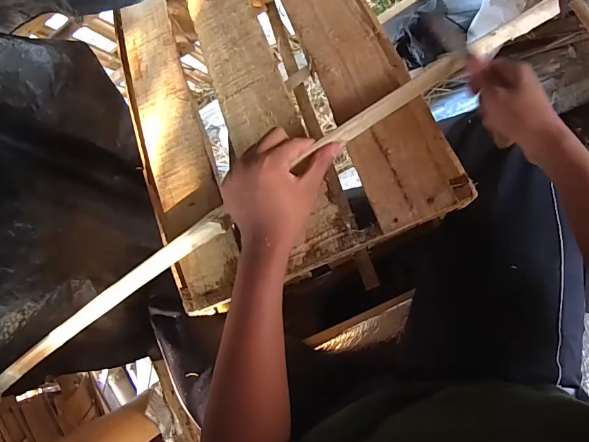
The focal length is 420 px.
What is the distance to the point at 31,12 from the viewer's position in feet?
2.070

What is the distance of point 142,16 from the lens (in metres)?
0.539

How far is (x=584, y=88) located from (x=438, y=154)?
2.487ft

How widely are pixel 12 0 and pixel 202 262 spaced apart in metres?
0.605

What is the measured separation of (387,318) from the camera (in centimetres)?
60.9

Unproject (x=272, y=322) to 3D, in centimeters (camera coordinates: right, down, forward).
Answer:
(-2.3, 10.0, 40.9)

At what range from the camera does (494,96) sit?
1.177 ft

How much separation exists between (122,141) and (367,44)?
586 mm

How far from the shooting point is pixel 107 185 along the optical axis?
83.8 cm

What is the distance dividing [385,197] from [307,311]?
38.8 centimetres

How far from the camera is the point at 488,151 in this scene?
0.511 meters

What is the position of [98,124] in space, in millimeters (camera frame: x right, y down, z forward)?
(-410, -184, 789)

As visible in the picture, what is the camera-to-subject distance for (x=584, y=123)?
959 mm

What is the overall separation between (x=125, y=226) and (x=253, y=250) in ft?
1.661

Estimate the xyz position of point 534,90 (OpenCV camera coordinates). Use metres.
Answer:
(0.226, -0.121, 0.340)

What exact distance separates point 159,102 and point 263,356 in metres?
0.338

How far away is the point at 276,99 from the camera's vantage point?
0.475 m

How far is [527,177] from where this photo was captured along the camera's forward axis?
18.27 inches
